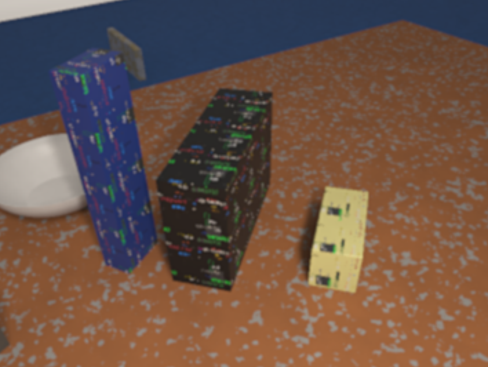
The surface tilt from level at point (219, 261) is 90°.
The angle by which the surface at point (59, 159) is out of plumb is 49°.
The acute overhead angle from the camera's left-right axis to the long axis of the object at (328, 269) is 76°.
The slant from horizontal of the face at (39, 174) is 34°.
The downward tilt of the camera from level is 35°.
